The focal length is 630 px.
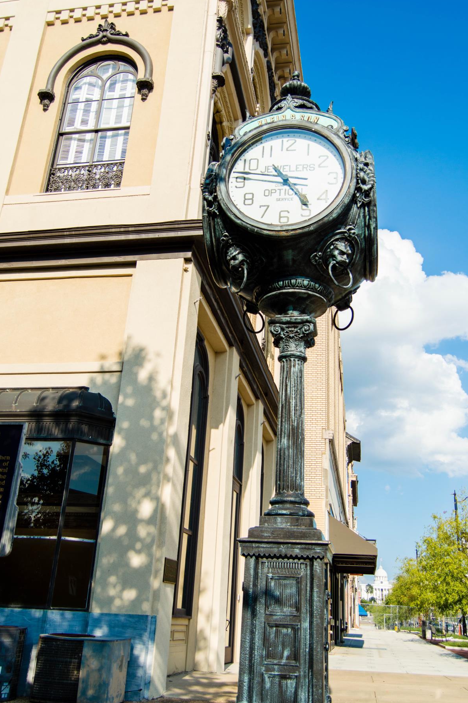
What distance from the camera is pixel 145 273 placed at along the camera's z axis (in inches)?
391

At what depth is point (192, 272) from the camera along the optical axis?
977 cm

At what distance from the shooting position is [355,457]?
60.2 m

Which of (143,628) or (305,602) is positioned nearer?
(305,602)

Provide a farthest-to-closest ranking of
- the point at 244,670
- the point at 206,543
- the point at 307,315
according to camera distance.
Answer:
the point at 206,543 → the point at 307,315 → the point at 244,670

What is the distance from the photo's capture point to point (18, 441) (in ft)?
24.8

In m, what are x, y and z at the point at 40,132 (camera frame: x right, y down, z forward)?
(-3.64, -4.12, 11.86)

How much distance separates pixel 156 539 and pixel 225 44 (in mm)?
9145

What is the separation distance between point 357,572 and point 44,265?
24.3 metres

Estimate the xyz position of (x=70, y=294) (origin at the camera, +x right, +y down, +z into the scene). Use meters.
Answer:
(-2.71, -0.94, 10.45)

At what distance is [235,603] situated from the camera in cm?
1391

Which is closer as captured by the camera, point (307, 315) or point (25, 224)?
point (307, 315)

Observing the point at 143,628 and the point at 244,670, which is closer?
the point at 244,670

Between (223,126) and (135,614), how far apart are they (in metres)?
9.90

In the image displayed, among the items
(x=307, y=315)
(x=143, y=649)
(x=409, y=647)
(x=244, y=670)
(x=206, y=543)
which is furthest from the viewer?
(x=409, y=647)

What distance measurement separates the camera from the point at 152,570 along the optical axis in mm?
8116

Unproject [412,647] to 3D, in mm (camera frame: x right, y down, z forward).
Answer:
(8163, 13515, 28761)

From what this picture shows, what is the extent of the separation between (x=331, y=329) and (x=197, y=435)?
21.0 m

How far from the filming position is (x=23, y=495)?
905 centimetres

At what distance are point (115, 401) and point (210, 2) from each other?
8.05 metres

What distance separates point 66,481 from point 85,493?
12.3 inches

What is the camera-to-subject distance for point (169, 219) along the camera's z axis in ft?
33.3

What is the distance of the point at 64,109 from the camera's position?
480 inches
